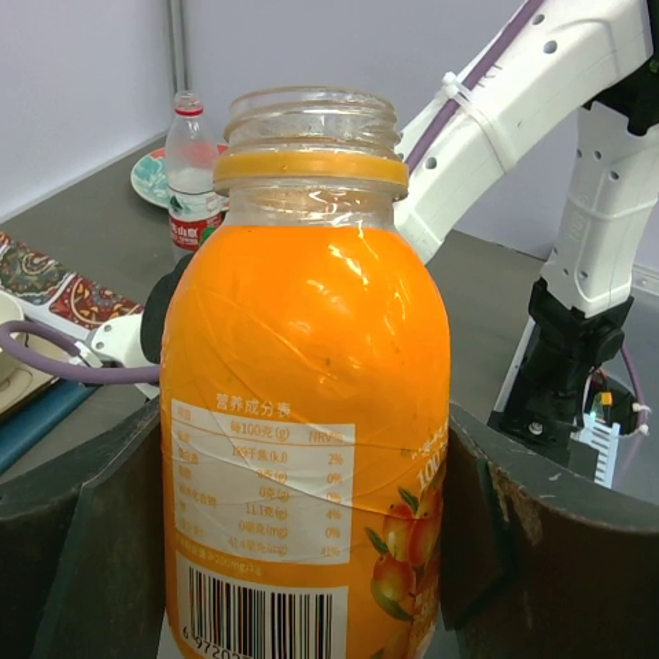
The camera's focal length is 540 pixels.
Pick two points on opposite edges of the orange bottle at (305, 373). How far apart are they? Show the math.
True size ~ 5.5 cm
Edges: (161, 373), (449, 373)
Apparent size = 449 - 161 = 288 px
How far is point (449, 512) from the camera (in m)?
0.112
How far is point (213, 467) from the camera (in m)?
0.094
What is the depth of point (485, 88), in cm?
29.9
